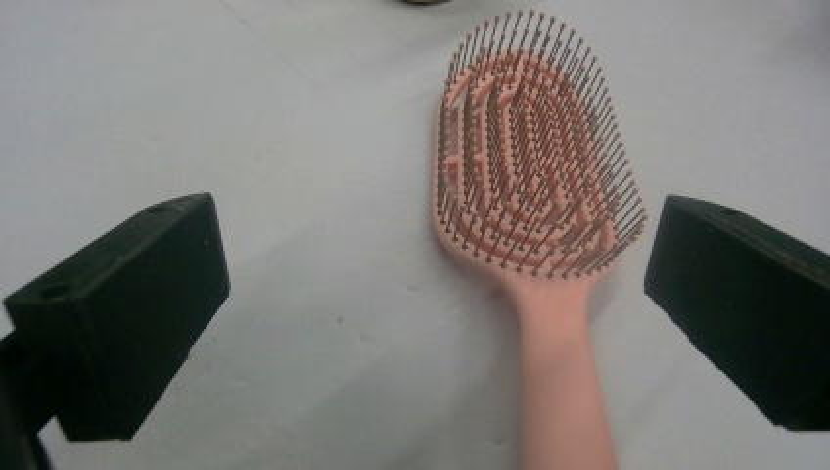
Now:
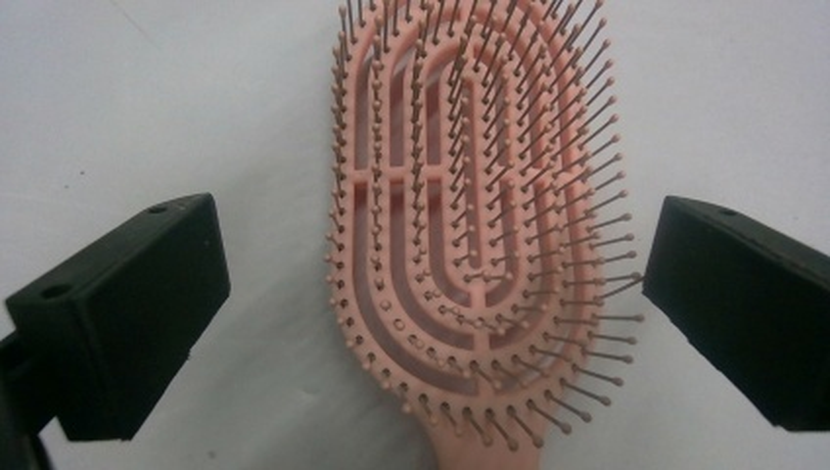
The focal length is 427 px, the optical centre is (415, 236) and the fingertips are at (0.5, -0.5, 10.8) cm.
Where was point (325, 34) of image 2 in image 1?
[426, 95]
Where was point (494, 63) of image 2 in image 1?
[535, 105]
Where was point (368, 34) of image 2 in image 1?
[458, 88]
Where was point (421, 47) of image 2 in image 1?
[492, 94]
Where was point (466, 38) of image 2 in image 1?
[519, 90]
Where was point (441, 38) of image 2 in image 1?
[504, 89]
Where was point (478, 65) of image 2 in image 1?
[527, 104]
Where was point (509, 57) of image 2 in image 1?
[545, 102]
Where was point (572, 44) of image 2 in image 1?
[586, 101]
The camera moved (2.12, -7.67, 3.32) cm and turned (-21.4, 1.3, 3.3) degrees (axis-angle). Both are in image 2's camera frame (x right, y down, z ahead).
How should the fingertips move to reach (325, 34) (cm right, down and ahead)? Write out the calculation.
Same point in image 1: (426, 95)
Lens distortion: small
Without the rotation = (426, 95) rotated by (21.4, -1.3, -3.3) degrees = (402, -118)
Parallax in y = -118 - 34 = -152 px
Pixels from centre = -118 - 236 = -354 px
Depth = (focal length * move down - pixels from centre * move ahead) / parallax = (427 * (-7.67) - (-354) * 3.32) / (-152) = (-3275.09 - (-1175.28)) / (-152) = -2099.81 / (-152) = 13.8 cm
Right of the camera = (x - centre x) * depth / focal length = (325 - 415) * 13.8 / 427 = -2.9 cm
Down from the camera = (y - centre y) * depth / focal length = (34 - 236) * 13.8 / 427 = -6.5 cm
Offset = (right, down, depth) - fingertips = (-2.9, -6.5, 13.8) - (0.5, -0.5, 10.8) = (-3.4, -6.0, 3.0) cm
Between the fingers? no
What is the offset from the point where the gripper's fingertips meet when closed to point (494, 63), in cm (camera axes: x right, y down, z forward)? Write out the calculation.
Same point in image 1: (535, 105)
Lens distortion: small
Without the rotation = (535, 105) rotated by (21.4, -1.3, -3.3) degrees = (535, -110)
Parallax in y = -110 - 63 = -173 px
Pixels from centre = -110 - 236 = -346 px
Depth = (focal length * move down - pixels from centre * move ahead) / parallax = (427 * (-7.67) - (-346) * 3.32) / (-173) = (-3275.09 - (-1148.72)) / (-173) = -2126.37 / (-173) = 12.3 cm
Right of the camera = (x - centre x) * depth / focal length = (494 - 415) * 12.3 / 427 = 2.3 cm
Down from the camera = (y - centre y) * depth / focal length = (63 - 236) * 12.3 / 427 = -5.0 cm
Offset = (right, down, depth) - fingertips = (2.3, -5.0, 12.3) - (0.5, -0.5, 10.8) = (1.8, -4.5, 1.5) cm
Between the fingers? no
